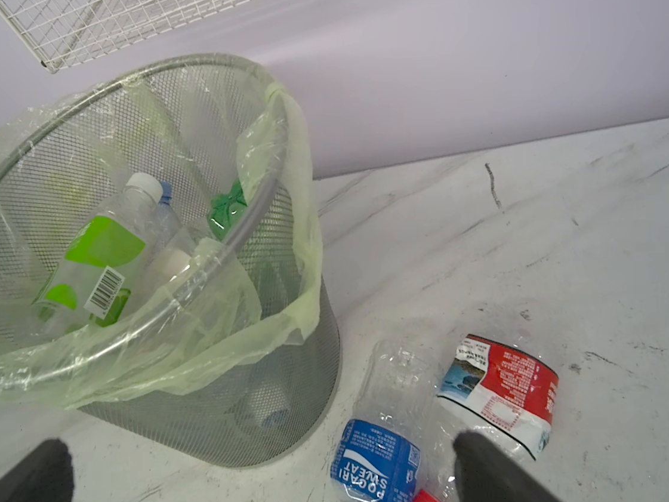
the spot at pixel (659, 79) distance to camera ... 528mm.
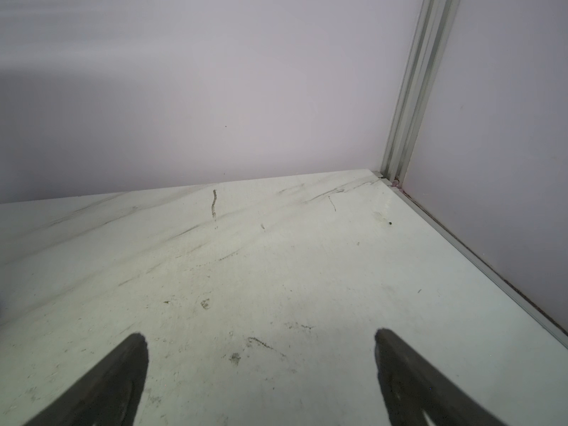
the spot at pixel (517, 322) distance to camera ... 231mm.
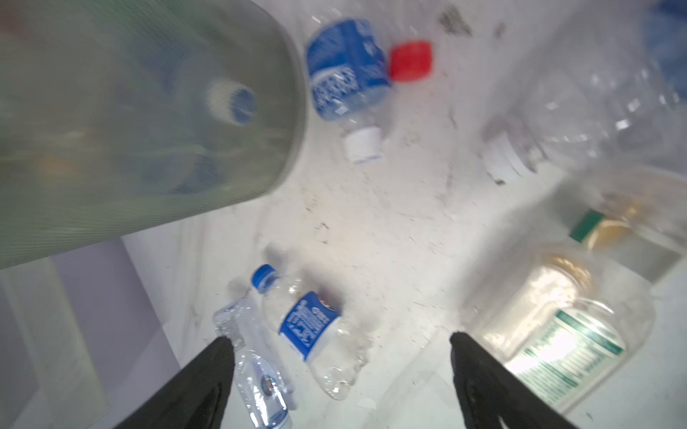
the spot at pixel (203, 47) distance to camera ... 159mm.
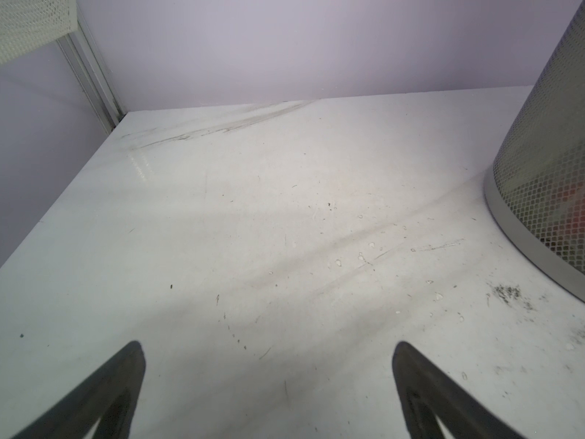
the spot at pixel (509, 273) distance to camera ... 195mm.
